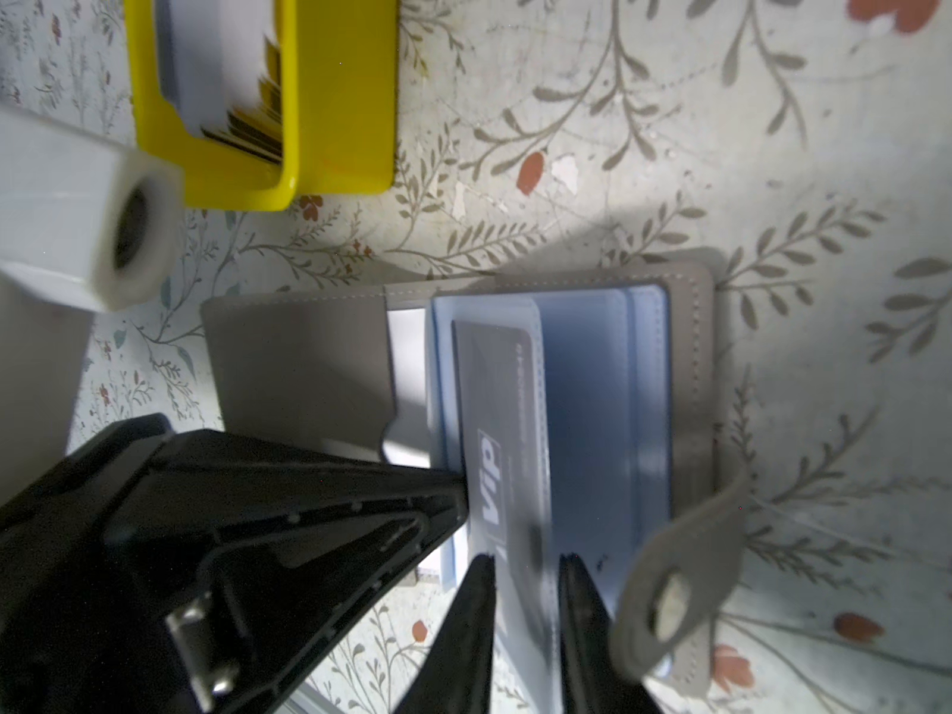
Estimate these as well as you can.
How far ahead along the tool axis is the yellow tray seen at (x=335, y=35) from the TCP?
About 6.6 cm
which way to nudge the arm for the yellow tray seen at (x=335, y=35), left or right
Left
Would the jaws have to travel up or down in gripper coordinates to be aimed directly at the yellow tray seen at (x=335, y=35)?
Up
